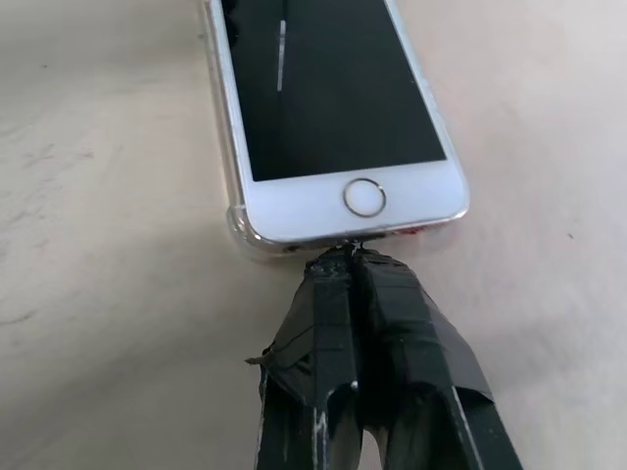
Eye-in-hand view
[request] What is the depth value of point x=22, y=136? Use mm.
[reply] approximately 103 millimeters
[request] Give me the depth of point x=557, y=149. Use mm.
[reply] approximately 131 millimeters
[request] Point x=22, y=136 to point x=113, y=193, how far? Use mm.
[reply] approximately 30 millimeters
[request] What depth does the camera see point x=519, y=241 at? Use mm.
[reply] approximately 115 millimeters
